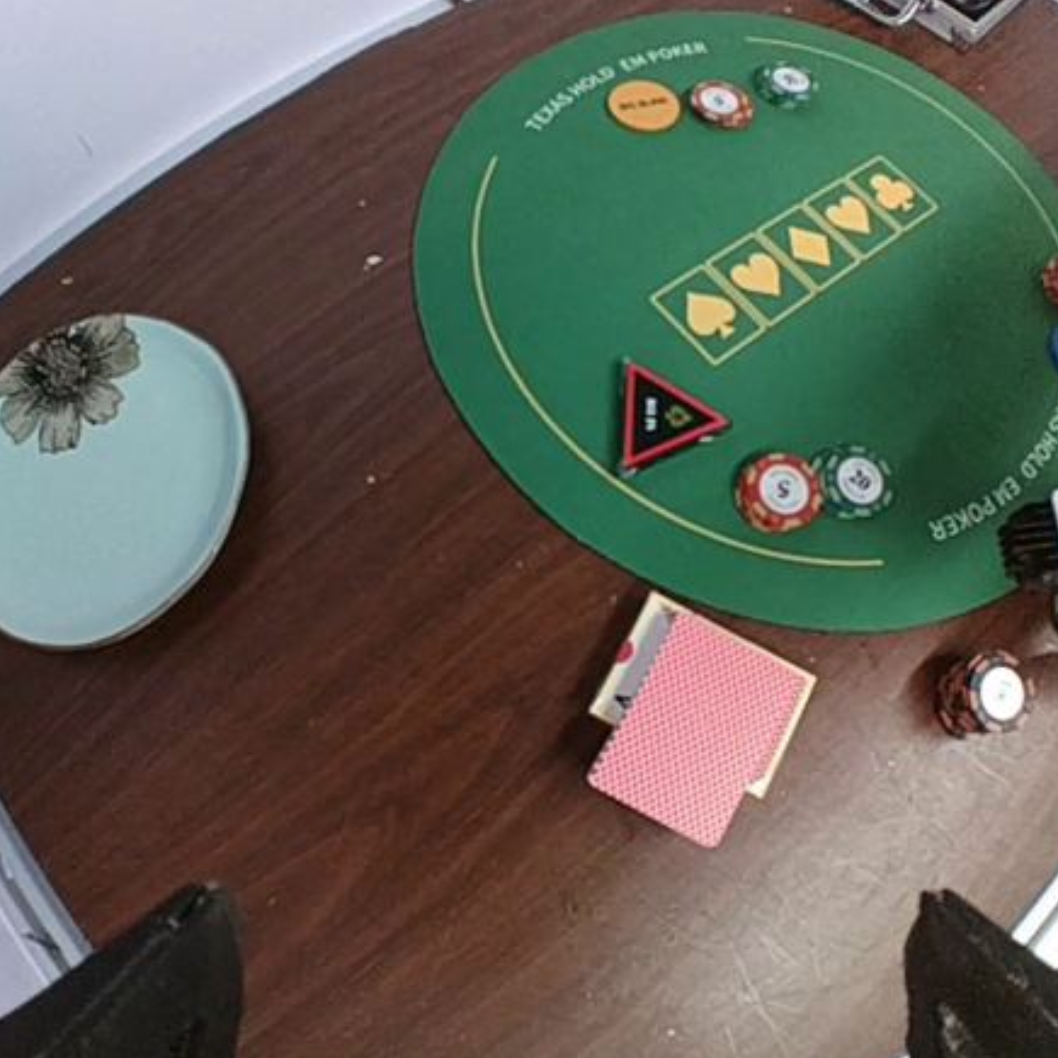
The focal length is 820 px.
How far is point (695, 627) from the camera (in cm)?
36.3
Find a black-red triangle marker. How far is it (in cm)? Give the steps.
Pixel: (670, 421)
Opposite edges: (622, 418), (726, 418)
Size in the image = 726 - 622 = 104 px
Actual size ≈ 5.6 cm
Depth = focal length * actual size / size in the image = 820 * 5.6 / 104 = 44.2 cm
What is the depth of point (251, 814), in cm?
36.3
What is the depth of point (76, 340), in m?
0.42
